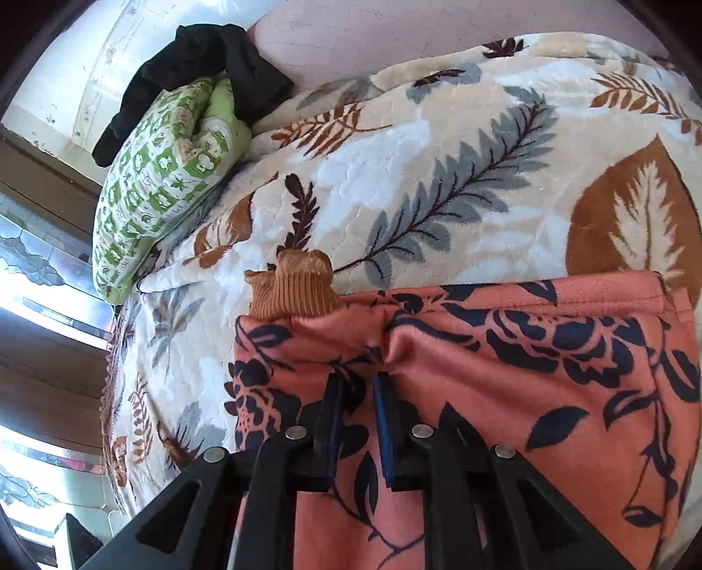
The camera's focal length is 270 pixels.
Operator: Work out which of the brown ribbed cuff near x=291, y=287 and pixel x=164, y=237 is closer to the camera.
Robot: brown ribbed cuff near x=291, y=287
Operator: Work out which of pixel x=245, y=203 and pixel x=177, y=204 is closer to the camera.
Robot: pixel x=245, y=203
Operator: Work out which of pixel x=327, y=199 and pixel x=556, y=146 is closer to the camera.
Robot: pixel x=556, y=146
